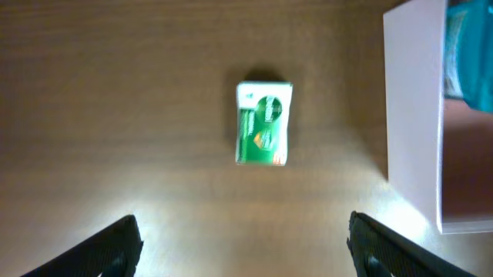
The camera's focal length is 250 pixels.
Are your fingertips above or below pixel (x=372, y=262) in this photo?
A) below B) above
B)

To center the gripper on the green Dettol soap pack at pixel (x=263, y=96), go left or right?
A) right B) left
A)

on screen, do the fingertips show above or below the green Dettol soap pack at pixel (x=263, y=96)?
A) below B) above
A)

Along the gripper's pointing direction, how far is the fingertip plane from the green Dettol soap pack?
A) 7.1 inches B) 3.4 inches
A)

